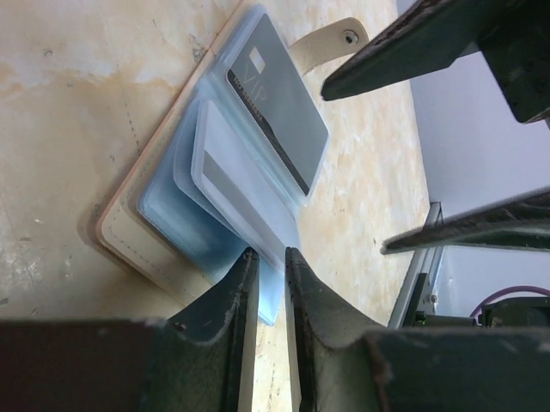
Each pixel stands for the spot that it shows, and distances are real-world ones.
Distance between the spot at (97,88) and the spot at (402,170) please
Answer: 40.1 cm
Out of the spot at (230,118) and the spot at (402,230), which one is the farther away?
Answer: The spot at (402,230)
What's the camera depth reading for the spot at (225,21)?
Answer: 18.3 cm
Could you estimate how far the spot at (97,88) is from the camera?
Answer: 12.1 cm
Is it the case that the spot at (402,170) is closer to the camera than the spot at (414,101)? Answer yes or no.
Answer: Yes
